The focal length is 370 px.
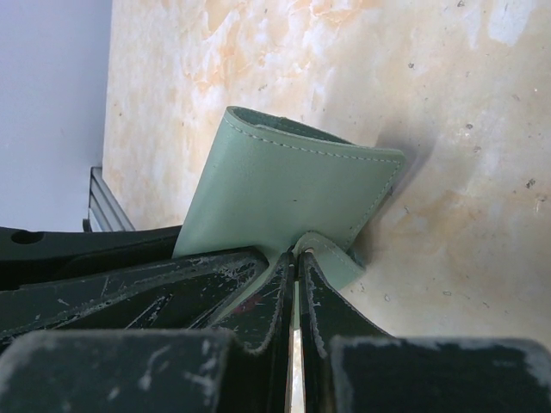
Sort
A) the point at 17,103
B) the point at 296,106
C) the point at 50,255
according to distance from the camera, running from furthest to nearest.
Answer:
the point at 17,103 > the point at 296,106 > the point at 50,255

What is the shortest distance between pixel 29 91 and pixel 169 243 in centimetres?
53.4

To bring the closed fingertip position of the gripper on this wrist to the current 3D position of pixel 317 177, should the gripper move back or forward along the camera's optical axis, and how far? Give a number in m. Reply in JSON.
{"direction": "back", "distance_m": 0.019}

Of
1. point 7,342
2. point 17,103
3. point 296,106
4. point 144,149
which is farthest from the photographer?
point 17,103

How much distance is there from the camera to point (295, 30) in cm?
20.1

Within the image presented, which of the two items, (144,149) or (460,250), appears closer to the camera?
(460,250)

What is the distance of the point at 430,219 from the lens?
0.14 m

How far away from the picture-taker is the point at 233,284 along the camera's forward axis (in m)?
0.15

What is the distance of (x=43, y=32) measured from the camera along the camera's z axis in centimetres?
52.8

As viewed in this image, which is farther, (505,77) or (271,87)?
(271,87)

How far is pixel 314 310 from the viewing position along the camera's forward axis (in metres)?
0.09

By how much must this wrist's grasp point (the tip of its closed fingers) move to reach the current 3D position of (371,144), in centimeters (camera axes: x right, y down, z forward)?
(3.3, -4.8, 1.2)

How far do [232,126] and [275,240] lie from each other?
0.159ft

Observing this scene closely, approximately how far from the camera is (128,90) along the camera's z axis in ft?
1.53

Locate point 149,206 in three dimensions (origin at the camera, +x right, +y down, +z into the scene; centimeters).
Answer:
(-13.4, 0.0, 41.2)

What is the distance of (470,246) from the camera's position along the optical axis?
124mm

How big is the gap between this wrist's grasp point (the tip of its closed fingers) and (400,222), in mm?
45

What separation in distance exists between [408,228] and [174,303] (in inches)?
3.70

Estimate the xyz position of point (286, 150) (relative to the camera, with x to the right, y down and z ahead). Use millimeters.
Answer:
(4, -18, 120)

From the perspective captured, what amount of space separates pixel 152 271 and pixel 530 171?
128 millimetres

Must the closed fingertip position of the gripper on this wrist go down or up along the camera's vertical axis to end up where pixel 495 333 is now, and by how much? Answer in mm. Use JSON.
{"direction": "down", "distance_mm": 21}

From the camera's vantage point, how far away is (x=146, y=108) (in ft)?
1.35

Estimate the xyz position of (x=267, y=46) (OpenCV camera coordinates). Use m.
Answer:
(-0.004, -0.095, 0.223)

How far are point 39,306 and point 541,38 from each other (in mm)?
171

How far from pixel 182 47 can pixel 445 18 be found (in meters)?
0.25

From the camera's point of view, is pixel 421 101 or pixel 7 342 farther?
pixel 421 101

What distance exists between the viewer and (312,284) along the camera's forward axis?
106mm
